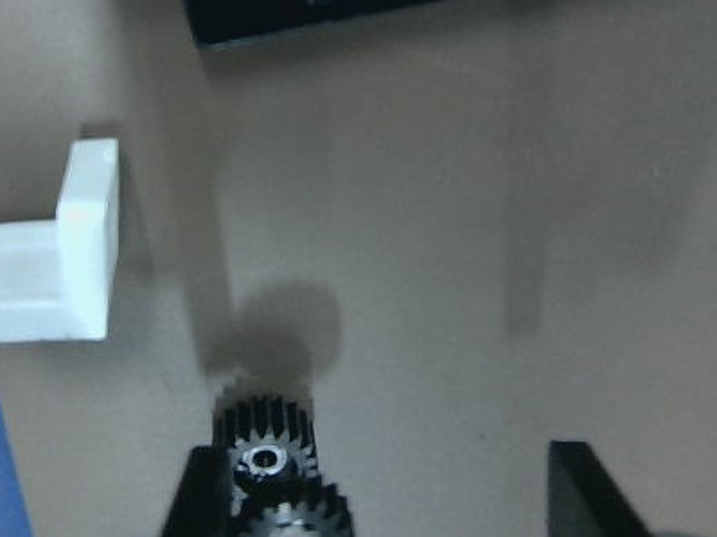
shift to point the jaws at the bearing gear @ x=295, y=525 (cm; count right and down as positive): (-1.8, +0.9)
